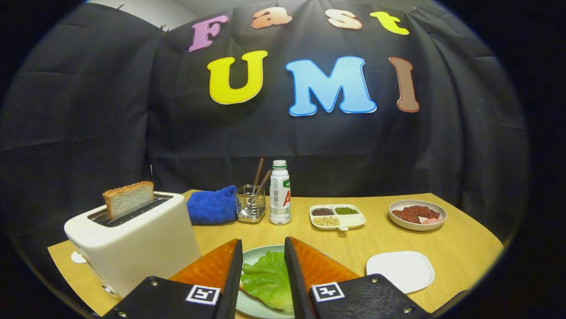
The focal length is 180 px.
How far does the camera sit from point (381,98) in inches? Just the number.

27.2

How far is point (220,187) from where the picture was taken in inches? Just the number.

34.8

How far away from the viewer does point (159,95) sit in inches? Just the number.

34.4

